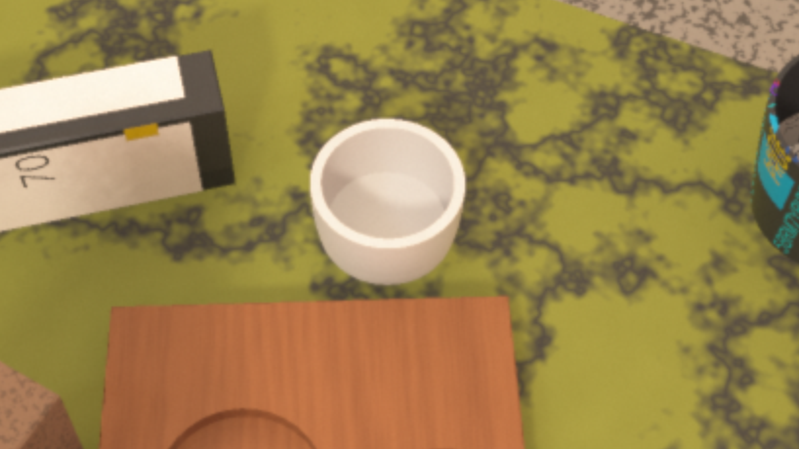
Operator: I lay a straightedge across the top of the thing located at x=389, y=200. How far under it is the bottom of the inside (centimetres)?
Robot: 2 cm
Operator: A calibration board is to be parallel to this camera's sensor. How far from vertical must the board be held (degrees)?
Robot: 58 degrees
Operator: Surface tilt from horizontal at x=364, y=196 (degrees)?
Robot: 0 degrees
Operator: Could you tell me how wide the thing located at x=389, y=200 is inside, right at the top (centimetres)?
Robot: 4 cm
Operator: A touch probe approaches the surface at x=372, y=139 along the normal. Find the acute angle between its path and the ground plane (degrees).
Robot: 2 degrees
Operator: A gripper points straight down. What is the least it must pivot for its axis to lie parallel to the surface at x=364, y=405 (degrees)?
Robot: 90 degrees
